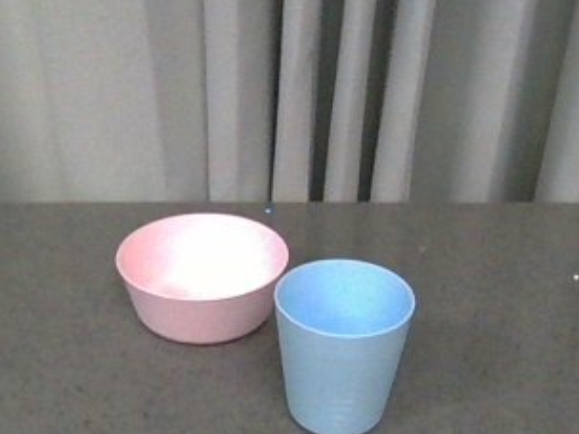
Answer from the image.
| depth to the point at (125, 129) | 0.69 m |
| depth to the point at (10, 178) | 0.72 m |
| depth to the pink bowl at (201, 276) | 0.59 m |
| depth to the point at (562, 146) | 0.71 m |
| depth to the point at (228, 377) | 0.48 m |
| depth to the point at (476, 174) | 0.73 m |
